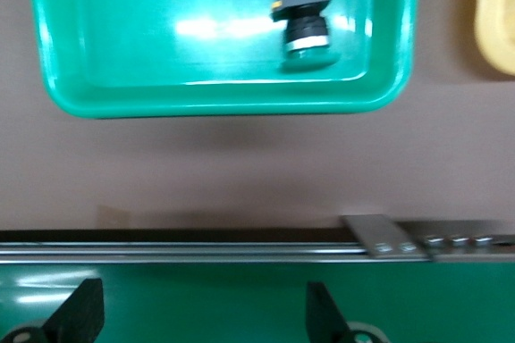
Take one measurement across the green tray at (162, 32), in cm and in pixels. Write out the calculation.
Real size ≈ 24.9 cm
Edge pixels: (37, 33), (413, 33)
Apparent size = 413 - 37 = 376 px
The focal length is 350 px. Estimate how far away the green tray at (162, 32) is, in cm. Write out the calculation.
Depth = focal length * real size / apparent size = 350 * 24.9 / 376 = 23.2 cm
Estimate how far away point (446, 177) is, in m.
0.263
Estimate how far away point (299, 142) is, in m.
0.266
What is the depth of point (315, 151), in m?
0.266
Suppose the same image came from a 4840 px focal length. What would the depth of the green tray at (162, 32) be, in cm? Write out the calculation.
Depth = focal length * real size / apparent size = 4840 * 24.9 / 376 = 320.5 cm
